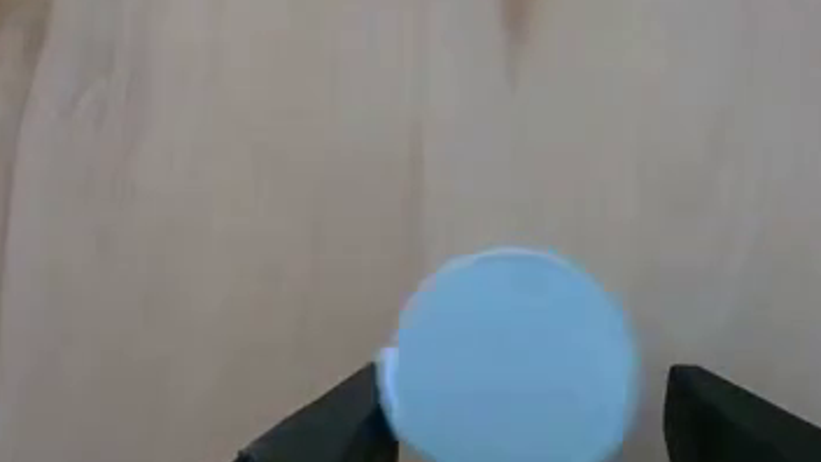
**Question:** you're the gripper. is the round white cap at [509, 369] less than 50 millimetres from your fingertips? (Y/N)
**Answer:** Y

